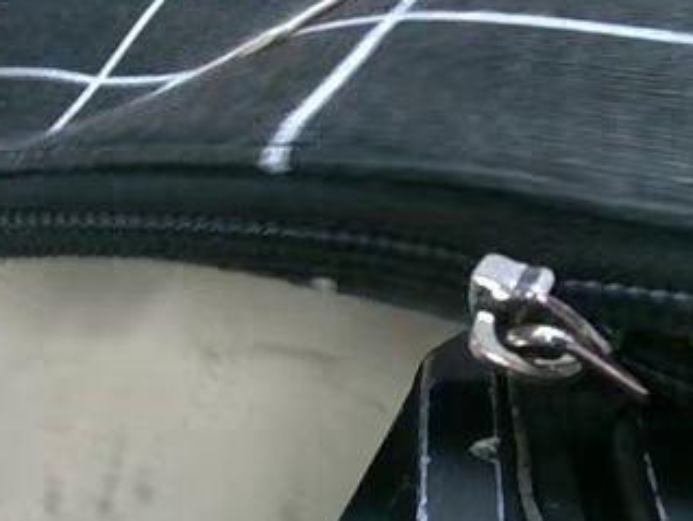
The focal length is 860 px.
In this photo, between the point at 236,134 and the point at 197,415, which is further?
the point at 197,415

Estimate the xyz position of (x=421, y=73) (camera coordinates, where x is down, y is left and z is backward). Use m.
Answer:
(-0.018, -0.007, -0.084)

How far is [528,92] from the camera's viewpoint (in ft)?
0.250

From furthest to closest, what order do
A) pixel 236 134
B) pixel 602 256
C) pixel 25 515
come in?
pixel 25 515
pixel 236 134
pixel 602 256

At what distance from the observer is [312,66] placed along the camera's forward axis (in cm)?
9.3

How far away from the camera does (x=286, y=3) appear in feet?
0.509

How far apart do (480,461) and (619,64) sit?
0.039m

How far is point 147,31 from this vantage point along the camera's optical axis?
6.27 inches

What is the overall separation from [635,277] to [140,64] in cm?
11.2

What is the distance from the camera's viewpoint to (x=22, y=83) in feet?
0.509

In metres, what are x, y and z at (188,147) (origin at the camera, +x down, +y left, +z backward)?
(-0.011, 0.015, -0.086)

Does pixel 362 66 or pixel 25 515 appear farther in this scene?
pixel 25 515

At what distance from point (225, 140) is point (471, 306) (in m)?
0.032

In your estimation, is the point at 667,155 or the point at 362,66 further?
the point at 362,66

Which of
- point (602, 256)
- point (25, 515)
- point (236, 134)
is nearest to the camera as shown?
point (602, 256)

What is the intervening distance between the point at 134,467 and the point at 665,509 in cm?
9.8

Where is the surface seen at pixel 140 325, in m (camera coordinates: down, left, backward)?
(0.011, 0.034, -0.150)

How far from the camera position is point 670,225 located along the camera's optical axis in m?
0.061

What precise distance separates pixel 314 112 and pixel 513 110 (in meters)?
0.019

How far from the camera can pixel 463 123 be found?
75 millimetres

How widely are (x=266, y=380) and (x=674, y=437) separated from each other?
0.084 meters

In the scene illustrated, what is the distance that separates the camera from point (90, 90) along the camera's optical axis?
5.89 inches

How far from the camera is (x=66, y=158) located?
97 millimetres
